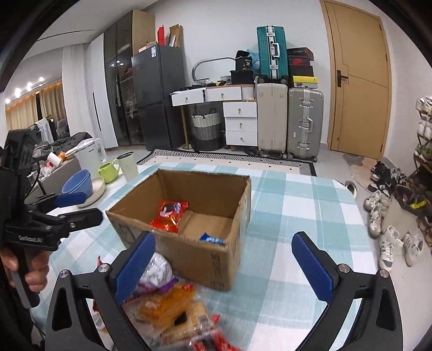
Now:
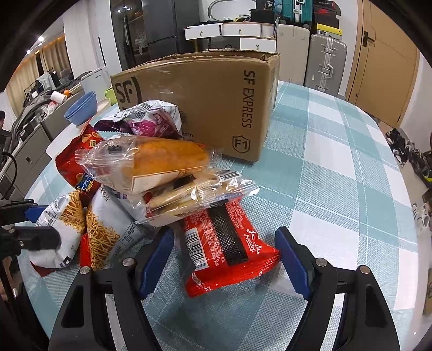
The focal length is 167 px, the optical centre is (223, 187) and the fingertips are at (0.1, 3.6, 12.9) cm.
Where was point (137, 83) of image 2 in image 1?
[130, 230]
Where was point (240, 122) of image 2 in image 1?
[214, 275]
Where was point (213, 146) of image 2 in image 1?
[197, 281]
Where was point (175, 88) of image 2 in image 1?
[162, 246]
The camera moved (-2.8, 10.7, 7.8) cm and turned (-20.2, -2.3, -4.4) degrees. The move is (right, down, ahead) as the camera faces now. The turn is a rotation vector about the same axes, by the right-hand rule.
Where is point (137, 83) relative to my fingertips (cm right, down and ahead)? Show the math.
Same point in image 1: (130, 230)
Lens distortion: too large to triangulate
Depth ~ 16.4 cm
Right of the camera ~ -11.2 cm
Down from the camera ~ -13.6 cm
Offset = (right, down, depth) - fingertips = (-11.2, -13.6, 16.4) - (0.1, 3.6, 12.9) = (-11.3, -17.2, 3.5) cm
Would closing now pinch that exact spot? no
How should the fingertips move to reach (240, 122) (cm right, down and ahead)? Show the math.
Same point in image 1: (214, 275)
Lens distortion: too large to triangulate
Depth ~ 15.9 cm
Right of the camera ~ 1.7 cm
Down from the camera ~ -6.6 cm
Offset = (right, down, depth) - fingertips = (1.7, -6.6, 15.9) - (0.1, 3.6, 12.9) = (1.6, -10.2, 3.0) cm
Would closing now pinch that exact spot? no
